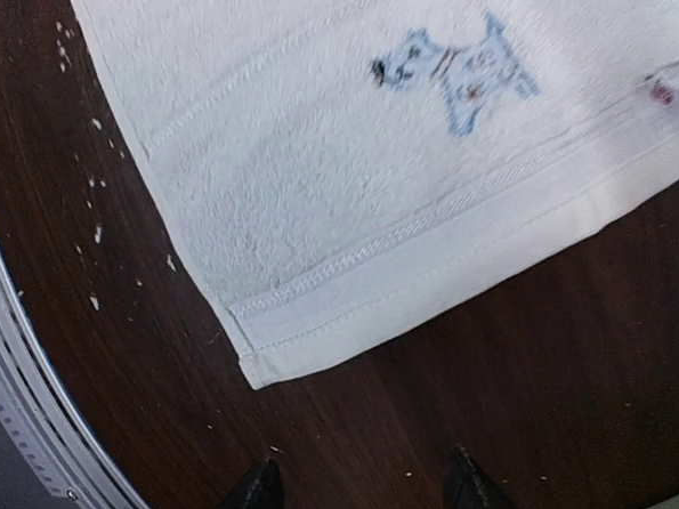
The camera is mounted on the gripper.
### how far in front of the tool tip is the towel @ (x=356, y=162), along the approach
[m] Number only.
0.058

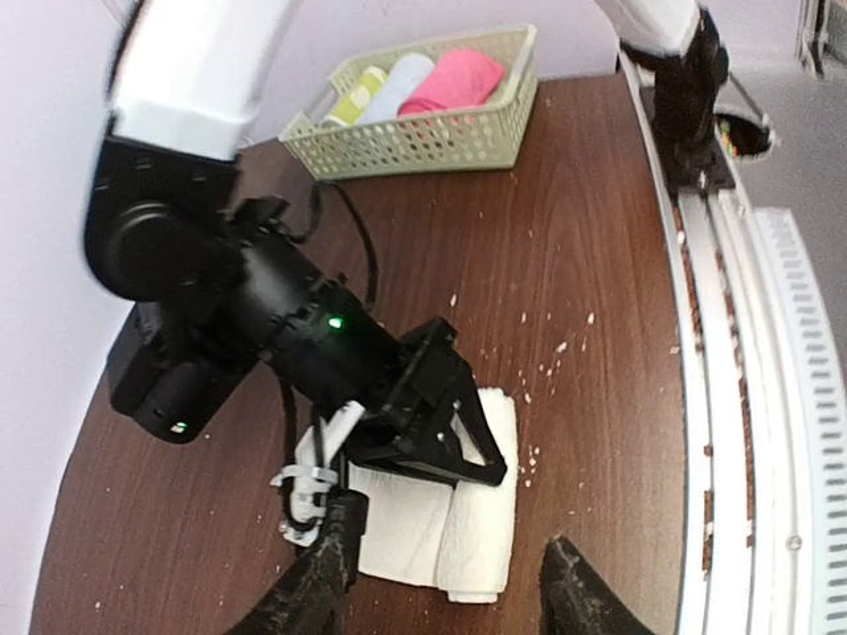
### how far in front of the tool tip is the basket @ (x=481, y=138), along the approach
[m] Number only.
0.407

